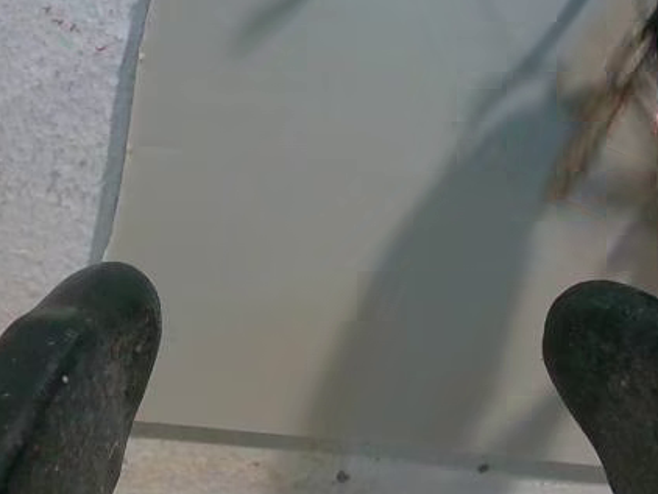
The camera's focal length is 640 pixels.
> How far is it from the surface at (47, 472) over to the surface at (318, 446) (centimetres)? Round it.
~15 cm
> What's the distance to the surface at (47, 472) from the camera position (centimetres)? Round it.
Its depth is about 6 cm.
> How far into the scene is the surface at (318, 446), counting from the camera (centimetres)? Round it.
Maybe 21 cm.
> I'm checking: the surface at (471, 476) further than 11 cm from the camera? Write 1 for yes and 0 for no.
1
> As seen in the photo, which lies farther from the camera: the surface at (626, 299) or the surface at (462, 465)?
The surface at (462, 465), I'd say.
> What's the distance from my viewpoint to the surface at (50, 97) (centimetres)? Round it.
It's 15 cm away.
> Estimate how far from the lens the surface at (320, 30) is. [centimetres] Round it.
Looks like 15 cm.
